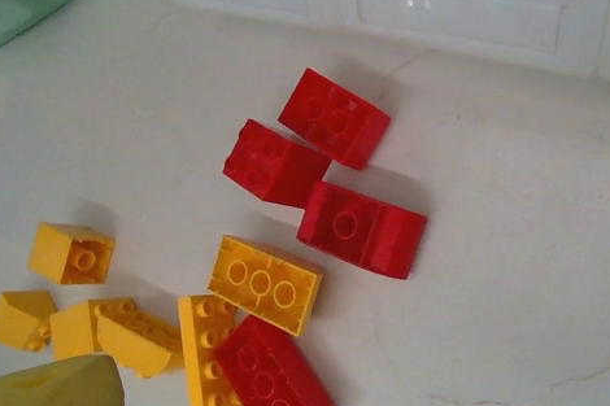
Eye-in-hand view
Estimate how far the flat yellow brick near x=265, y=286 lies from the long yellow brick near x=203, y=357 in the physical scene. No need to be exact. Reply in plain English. Measured in 3D, the distance from the long yellow brick near x=203, y=357 to the flat yellow brick near x=265, y=286 is 2 inches.
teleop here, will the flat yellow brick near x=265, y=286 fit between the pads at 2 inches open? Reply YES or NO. YES
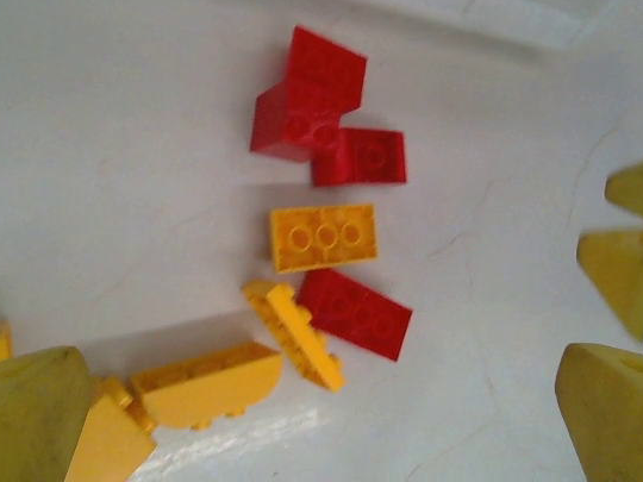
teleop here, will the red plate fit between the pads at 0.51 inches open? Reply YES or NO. NO
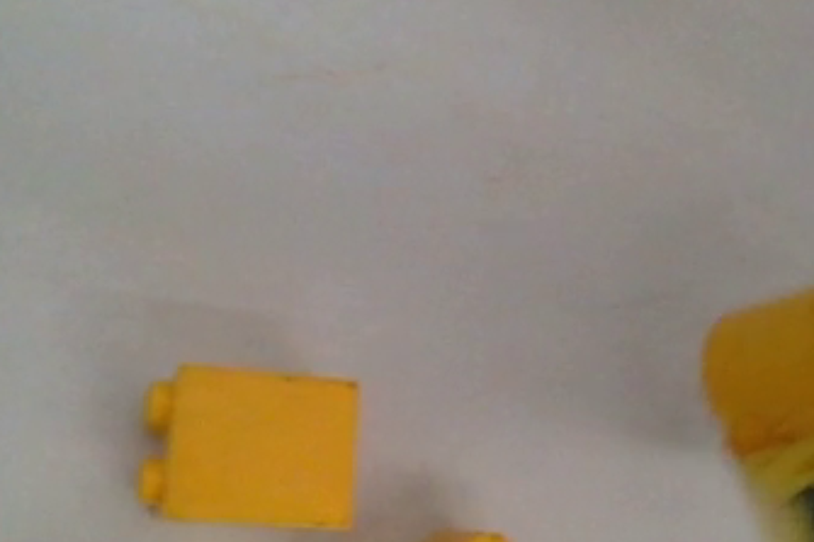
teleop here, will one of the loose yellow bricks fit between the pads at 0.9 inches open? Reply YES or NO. NO
